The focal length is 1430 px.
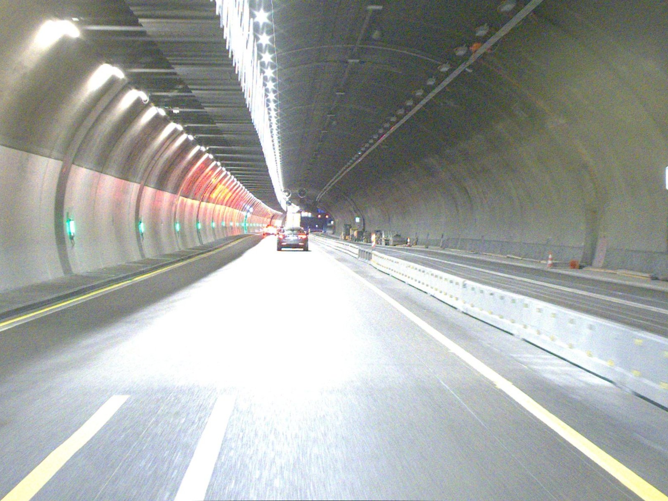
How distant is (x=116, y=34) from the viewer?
103ft

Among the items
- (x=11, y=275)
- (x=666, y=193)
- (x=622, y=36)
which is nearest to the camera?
(x=11, y=275)

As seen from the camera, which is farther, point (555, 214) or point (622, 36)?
point (555, 214)

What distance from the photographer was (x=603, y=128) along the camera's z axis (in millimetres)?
45367

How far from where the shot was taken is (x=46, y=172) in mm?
33687

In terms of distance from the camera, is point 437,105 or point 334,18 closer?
point 334,18

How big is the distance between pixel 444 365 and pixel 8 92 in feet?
46.2

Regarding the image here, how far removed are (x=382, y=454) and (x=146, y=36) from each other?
21456 mm

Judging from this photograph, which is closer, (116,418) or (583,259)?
(116,418)

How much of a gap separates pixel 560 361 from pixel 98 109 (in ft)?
74.6

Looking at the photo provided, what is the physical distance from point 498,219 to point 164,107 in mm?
34613

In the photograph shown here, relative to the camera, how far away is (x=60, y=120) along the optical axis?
32842 mm

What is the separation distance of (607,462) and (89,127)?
29.1 meters

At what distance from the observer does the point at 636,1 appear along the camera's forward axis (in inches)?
1252

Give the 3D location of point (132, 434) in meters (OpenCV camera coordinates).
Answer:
(-1.44, 1.31, 10.24)

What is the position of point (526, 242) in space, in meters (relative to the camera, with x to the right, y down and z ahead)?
(9.10, -0.39, 67.95)

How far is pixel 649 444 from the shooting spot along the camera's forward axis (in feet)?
33.2

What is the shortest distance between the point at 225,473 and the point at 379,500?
1.19 m

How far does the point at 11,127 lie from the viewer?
28.5 m

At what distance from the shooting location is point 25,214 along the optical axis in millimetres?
31616

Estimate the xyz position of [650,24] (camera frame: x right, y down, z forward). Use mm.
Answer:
(7162, -5078, 32531)

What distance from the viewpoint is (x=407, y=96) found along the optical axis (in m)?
69.4

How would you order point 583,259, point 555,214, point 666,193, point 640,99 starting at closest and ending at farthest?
point 640,99
point 666,193
point 583,259
point 555,214
